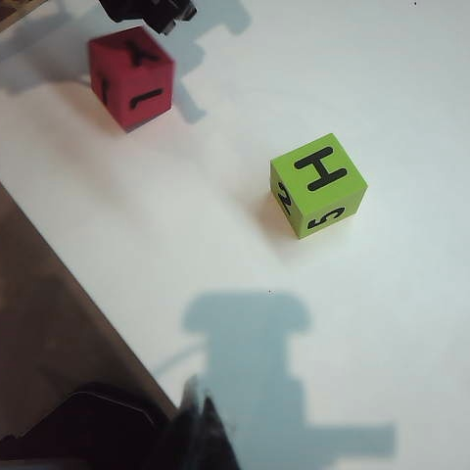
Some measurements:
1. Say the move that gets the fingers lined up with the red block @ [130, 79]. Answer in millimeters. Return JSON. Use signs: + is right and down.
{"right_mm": -84, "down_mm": -2}
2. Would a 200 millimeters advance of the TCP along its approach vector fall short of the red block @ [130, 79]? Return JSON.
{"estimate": true}
